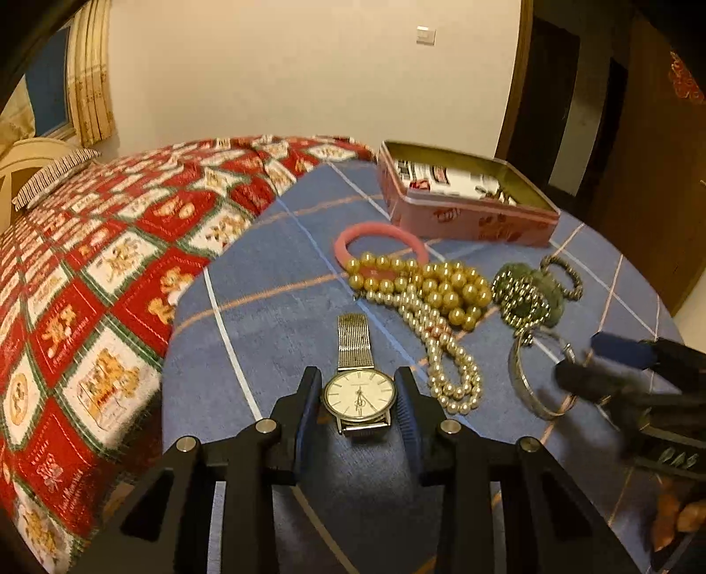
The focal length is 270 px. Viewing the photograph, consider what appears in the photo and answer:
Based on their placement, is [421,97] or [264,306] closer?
[264,306]

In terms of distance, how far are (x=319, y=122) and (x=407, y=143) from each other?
1233 mm

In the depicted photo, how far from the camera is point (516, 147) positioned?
2.12 meters

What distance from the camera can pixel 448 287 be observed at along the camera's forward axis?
173 mm

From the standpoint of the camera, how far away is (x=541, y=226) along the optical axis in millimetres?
239

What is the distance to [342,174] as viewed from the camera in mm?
310

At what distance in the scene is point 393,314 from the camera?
0.18 m

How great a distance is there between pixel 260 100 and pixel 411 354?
168.3 cm

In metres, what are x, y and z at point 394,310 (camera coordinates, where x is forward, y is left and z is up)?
(0.180, -0.026, -0.004)

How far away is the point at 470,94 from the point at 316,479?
146.4cm

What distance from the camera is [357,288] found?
18.8 centimetres

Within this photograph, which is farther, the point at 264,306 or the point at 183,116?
the point at 183,116

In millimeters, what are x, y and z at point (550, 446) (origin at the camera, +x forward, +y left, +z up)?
(112, -113, -83)

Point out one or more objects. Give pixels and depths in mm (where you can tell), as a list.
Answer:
- silver watch (360, 392): 110 mm
- red quilted bed (88, 265)

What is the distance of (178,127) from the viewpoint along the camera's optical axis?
4.470ft

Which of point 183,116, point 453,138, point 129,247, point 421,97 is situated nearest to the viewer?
point 129,247

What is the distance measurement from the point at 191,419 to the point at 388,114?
144.9cm

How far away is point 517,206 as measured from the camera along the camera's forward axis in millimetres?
222
